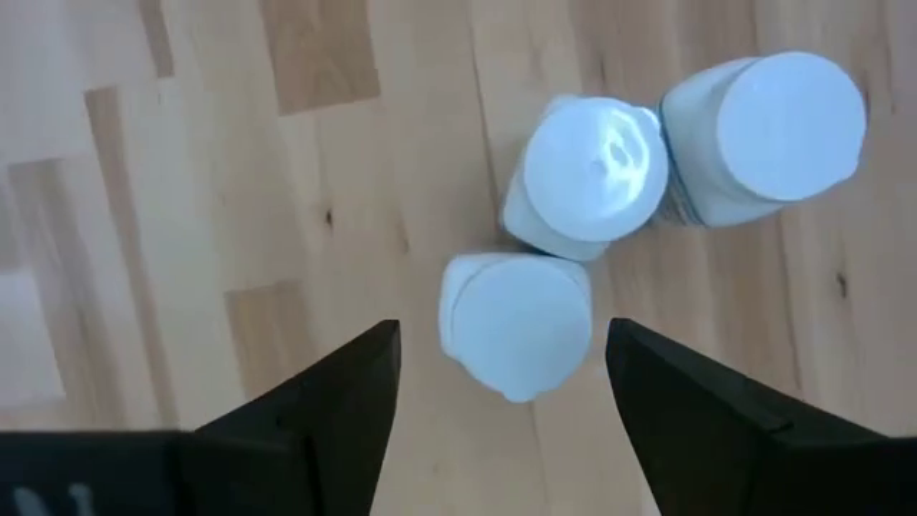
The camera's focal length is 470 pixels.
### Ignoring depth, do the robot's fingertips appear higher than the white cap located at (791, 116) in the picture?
no

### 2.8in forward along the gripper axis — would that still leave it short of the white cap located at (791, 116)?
no

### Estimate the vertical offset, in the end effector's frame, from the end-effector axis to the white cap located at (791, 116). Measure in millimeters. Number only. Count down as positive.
-49

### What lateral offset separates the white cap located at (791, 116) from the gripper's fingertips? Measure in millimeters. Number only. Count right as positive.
+76

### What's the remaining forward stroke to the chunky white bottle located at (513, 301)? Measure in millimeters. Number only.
17

